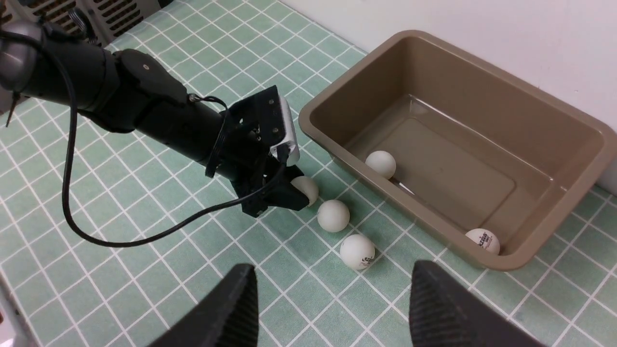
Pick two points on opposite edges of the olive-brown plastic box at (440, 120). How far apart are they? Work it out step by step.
True size ≈ 30.8 cm
Edges: (361, 60), (566, 215)
Apparent size = √((566 − 361)² + (215 − 60)²) = 257 px
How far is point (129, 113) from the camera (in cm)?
37.2
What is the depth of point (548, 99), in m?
0.512
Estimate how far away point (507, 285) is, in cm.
49.1
